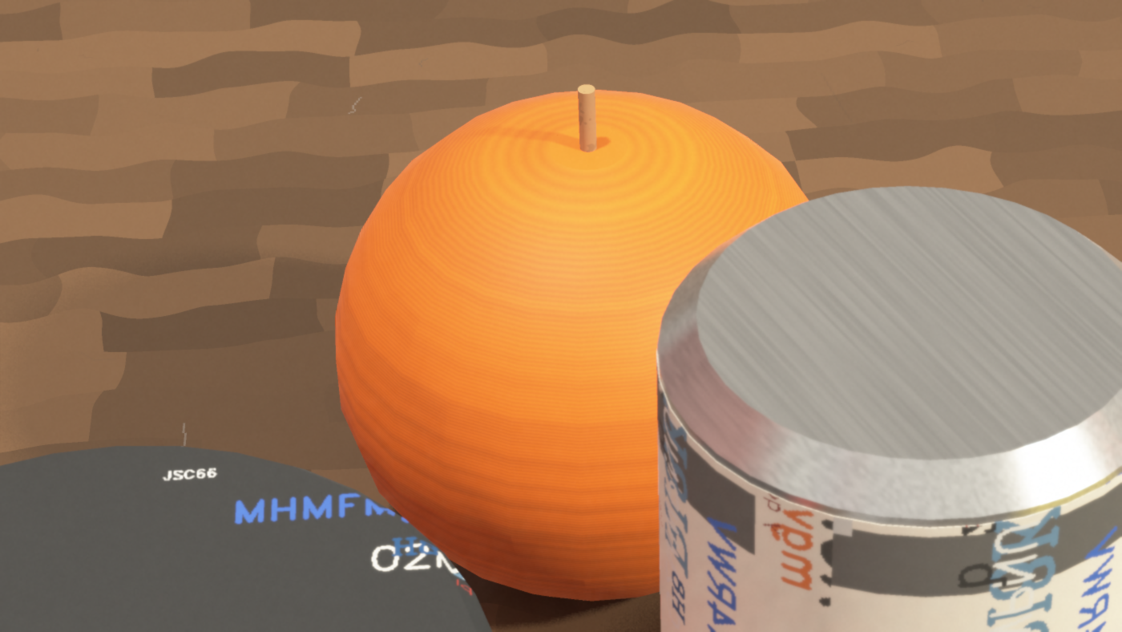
How far into the scene is the spot at pixel (688, 151), counting from the camera?
1: 16.9in
2: 36.5in
1: 16.9in
How far away from the viewer does the spot at pixel (800, 490) sit?
1: 11.0in
2: 20.3in
1: 11.0in
Depth to the spot at pixel (821, 509), please.
1: 19.8in
2: 35.5in
3: 6.1in
4: 11.0in
4: 11.0in
Where along the depth axis is the spot at pixel (1108, 243), counting from the camera?
1: 11.2in
2: 20.7in
2: 20.7in
Depth estimate for the spot at pixel (405, 63), please.
1: 11.0in
2: 5.3in
3: 22.9in
4: 2.6in
3: 22.9in
Work out how far the spot at pixel (1002, 345) is from the spot at pixel (706, 38).
1: 8.2in
2: 3.9in
3: 11.8in
4: 5.7in
3: 11.8in
Going by depth from the camera, is the spot at pixel (706, 38) the nearer one relative to the spot at pixel (1002, 345)?
1: Yes
2: No
2: No
